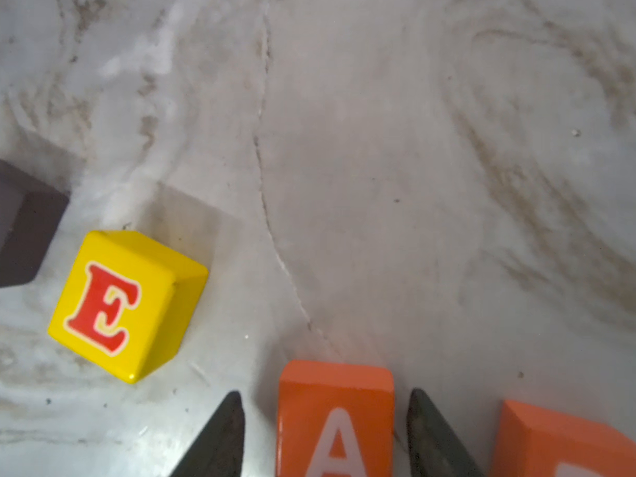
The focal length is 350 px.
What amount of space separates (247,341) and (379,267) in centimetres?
4.4

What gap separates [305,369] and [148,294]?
0.045 m

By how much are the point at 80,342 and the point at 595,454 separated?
127mm

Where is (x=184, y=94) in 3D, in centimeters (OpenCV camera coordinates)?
(-4.2, -4.3, 10.9)

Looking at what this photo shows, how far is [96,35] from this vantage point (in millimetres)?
114

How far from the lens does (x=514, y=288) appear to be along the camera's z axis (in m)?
0.097

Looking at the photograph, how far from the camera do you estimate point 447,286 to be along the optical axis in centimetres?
9.9

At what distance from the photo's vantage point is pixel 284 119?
10.5 cm

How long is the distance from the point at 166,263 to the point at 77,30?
8.4 centimetres

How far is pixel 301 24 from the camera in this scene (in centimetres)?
10.4

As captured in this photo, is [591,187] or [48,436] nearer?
[591,187]

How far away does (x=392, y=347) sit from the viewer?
10.2 cm

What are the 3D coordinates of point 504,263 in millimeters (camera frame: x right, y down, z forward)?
(52, 6, 97)

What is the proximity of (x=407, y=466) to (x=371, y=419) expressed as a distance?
1.00 inches

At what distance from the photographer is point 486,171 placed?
0.097 m

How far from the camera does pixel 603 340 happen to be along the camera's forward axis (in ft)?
0.308

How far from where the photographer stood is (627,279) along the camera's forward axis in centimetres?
9.3

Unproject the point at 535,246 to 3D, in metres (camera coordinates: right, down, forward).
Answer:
(0.060, 0.002, 0.096)

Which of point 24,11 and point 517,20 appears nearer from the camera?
point 517,20

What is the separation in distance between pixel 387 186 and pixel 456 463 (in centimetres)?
6.3
